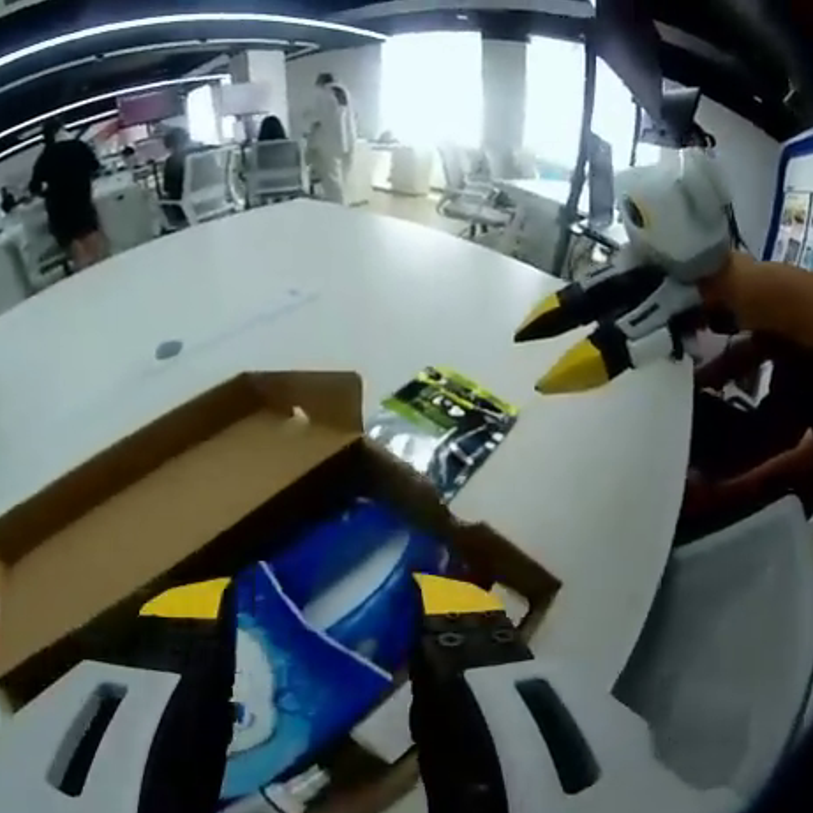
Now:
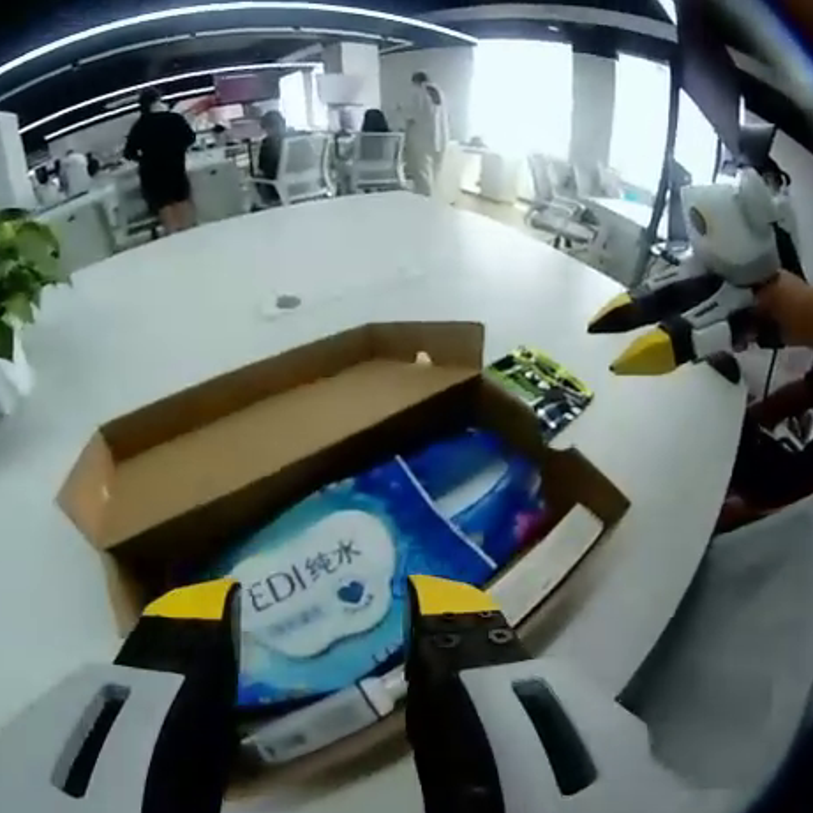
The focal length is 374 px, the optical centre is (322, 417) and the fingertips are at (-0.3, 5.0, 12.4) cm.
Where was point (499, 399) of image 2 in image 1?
[387, 465]
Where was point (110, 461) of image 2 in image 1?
out of view
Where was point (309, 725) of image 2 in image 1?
out of view
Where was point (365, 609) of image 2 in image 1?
[249, 728]
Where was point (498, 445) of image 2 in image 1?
[394, 517]
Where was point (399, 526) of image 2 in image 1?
[272, 641]
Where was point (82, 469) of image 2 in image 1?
out of view
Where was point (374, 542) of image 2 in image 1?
[249, 659]
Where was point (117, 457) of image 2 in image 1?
[6, 561]
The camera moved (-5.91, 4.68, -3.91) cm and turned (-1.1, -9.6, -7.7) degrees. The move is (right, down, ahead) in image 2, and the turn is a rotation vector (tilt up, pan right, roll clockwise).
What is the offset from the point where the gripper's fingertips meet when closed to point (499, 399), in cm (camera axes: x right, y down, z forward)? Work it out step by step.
Match in image 1: (387, 465)
Lens distortion: small
With the camera's turn undone = (387, 465) rotated by (1.1, 9.6, 7.7) degrees = (447, 473)
Shift in y = 473 - 399 = 74 px
Pixels from centre = 473 - 417 = 56 px
Depth = (focal length × move down - pixels from centre × move ahead) / shift = (374 × 4.68 - 56 × (-3.91)) / 74 = (1750.32 - (-218.96)) / 74 = 1969.28 / 74 = 26.6 cm
Right of the camera ≈ 13.8 cm
Down from the camera ≈ -1.4 cm
From the fingertips = (right, down, depth) - fingertips = (13.8, -1.4, 26.6) - (-0.3, 5.0, 12.4) = (14.1, -6.4, 14.2) cm
Between the fingers? no
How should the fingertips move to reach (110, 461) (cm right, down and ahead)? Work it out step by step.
Match in image 1: out of view, so can't triangulate
Depth ≈ 28.8 cm
Right of the camera ≈ -18.6 cm
Down from the camera ≈ 3.9 cm
From the fingertips = (right, down, depth) - fingertips = (-18.6, 3.9, 28.8) - (-0.3, 5.0, 12.4) = (-18.3, -1.1, 16.4) cm
Between the fingers? no
